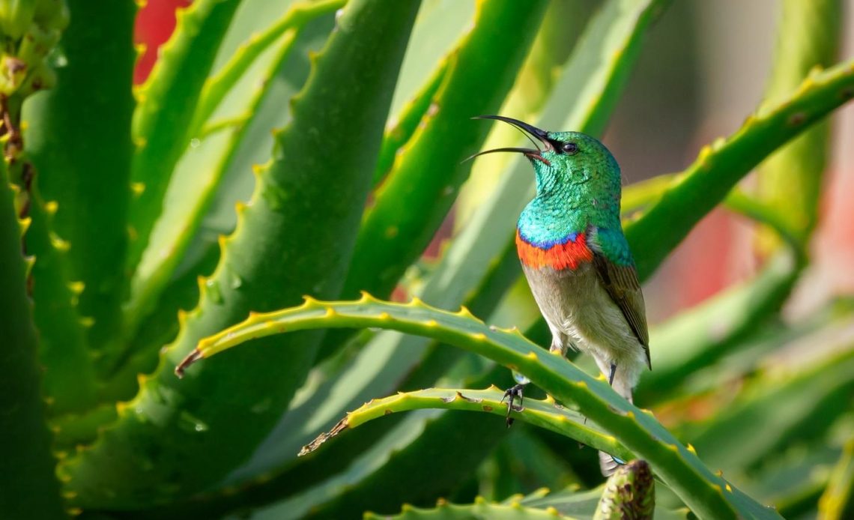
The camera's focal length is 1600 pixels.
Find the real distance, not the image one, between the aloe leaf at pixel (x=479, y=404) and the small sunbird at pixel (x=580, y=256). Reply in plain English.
From the aloe leaf at pixel (x=479, y=404) to the small sunbird at pixel (x=580, y=256) it is 8.7 cm.
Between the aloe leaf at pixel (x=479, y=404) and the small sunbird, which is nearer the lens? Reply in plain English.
Depth-wise, of the small sunbird and the aloe leaf at pixel (x=479, y=404), the nearer is the aloe leaf.
